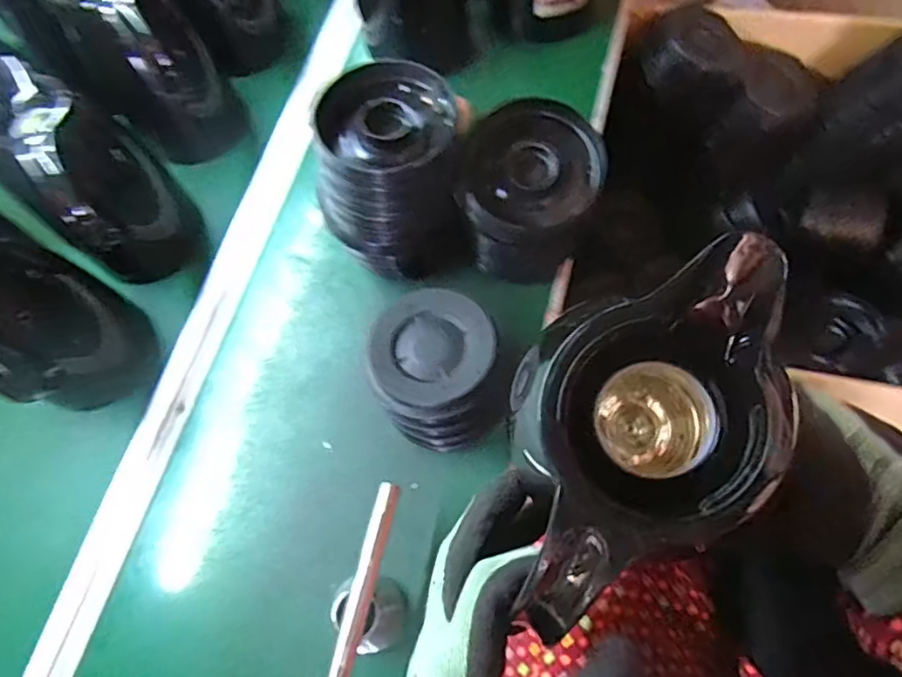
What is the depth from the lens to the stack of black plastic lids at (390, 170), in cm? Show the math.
Opposite edges: (390, 59), (391, 278)
Real size across the line of sight ≈ 20.5 cm
Apparent size = sqrt((391 - 390)^2 + (278 - 59)^2) = 219 px
Focal length ≈ 600 px
Depth = focal length * real size / apparent size = 600 * 20.5 / 219 = 56.2 cm
